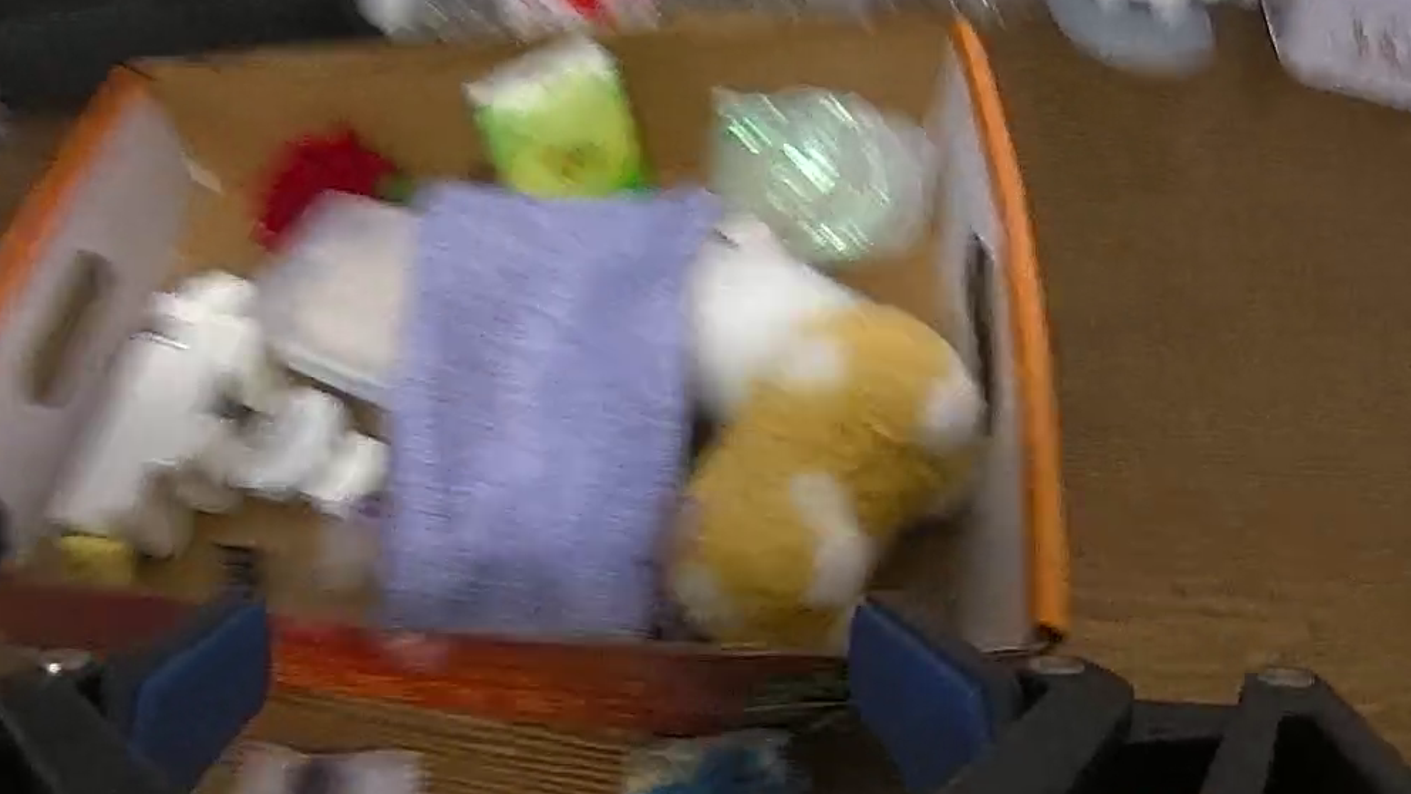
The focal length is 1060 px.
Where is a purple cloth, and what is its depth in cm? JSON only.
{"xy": [542, 380], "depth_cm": 31.3}
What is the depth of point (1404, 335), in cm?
30.0
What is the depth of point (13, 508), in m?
0.333
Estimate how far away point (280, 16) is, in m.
0.463
